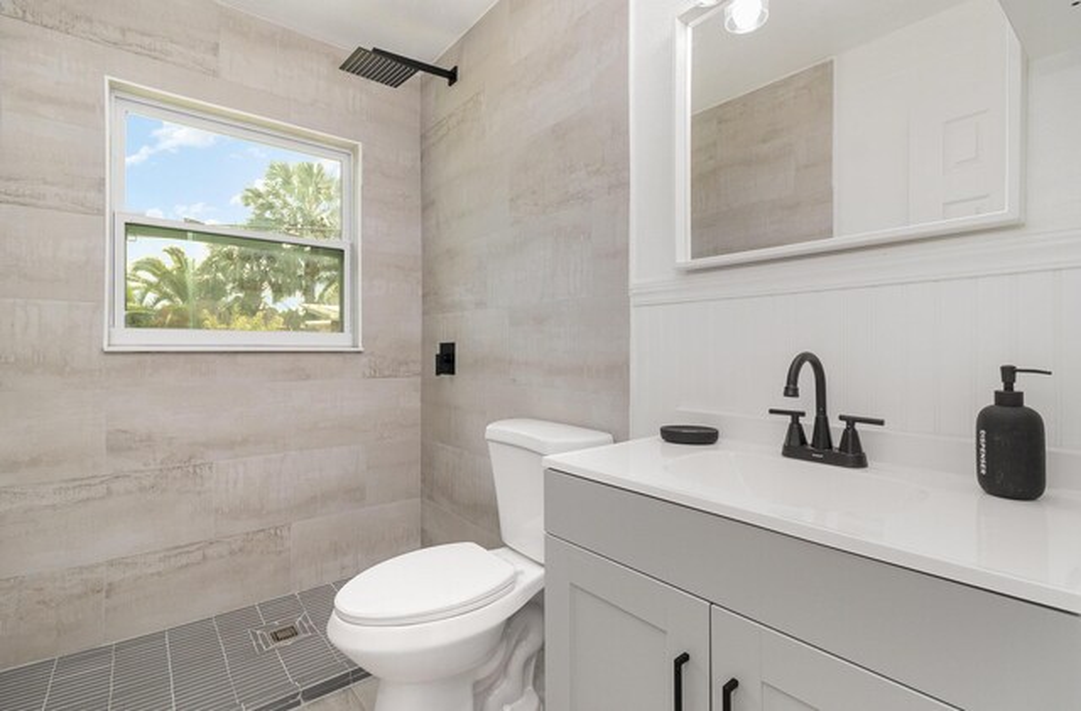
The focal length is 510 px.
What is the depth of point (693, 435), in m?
1.227
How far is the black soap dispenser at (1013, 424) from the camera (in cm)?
77.6
